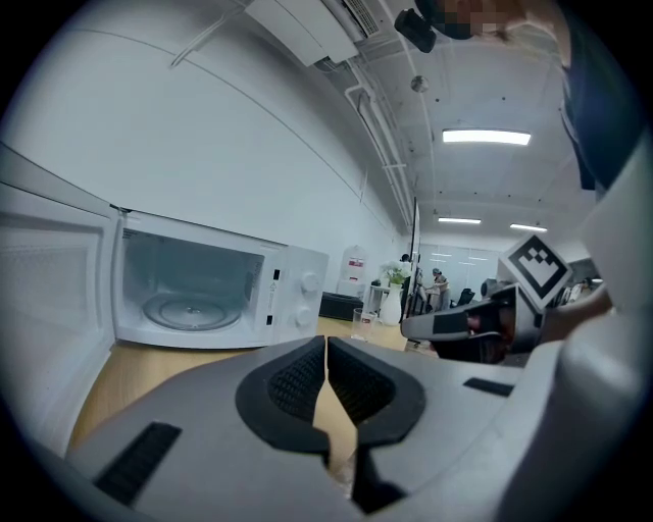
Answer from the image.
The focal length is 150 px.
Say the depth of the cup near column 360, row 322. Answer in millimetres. 471 mm
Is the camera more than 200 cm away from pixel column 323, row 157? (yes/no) no
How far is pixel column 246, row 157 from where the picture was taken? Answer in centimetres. 91.2 cm
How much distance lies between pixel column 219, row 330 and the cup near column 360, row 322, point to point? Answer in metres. 0.395 m
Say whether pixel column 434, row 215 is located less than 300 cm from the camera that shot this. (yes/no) no
